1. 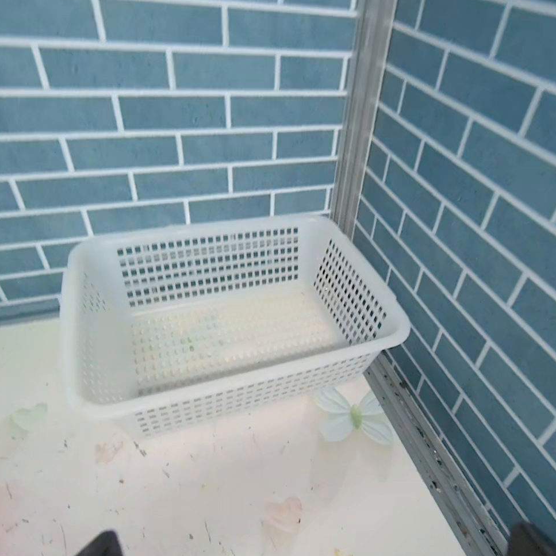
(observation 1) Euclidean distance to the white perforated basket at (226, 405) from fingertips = 33 cm
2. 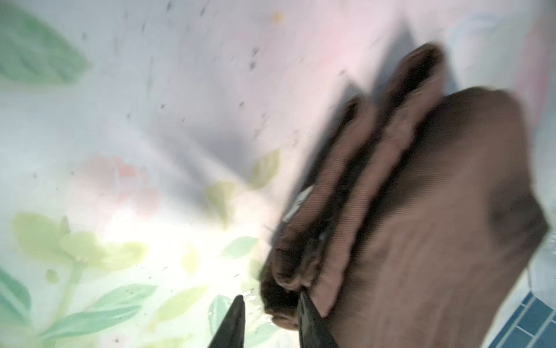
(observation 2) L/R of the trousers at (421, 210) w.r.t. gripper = right
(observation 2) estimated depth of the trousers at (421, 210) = 13 cm
